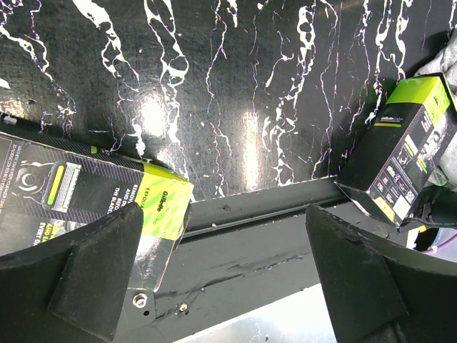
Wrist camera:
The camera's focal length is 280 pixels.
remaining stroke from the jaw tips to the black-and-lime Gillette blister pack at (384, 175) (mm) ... 141
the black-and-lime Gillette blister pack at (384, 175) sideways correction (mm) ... 194 right
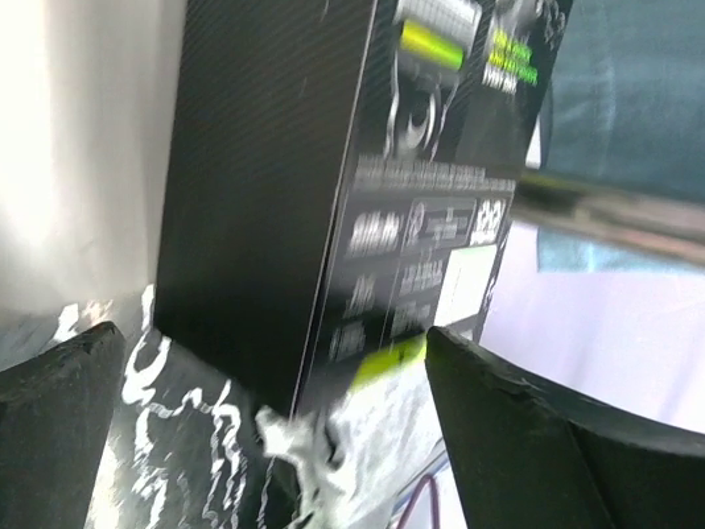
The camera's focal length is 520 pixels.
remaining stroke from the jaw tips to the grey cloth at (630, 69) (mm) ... 103
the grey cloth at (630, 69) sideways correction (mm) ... 133 right
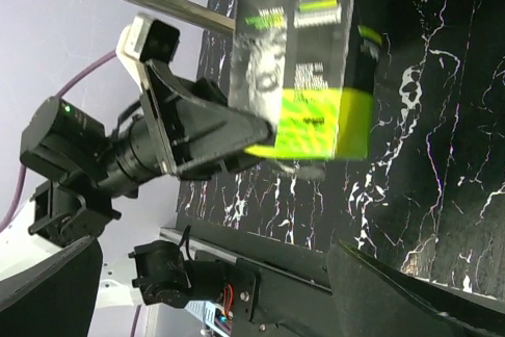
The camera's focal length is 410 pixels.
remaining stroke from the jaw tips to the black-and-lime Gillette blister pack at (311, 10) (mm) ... 185
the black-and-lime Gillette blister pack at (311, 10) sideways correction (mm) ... 66 right
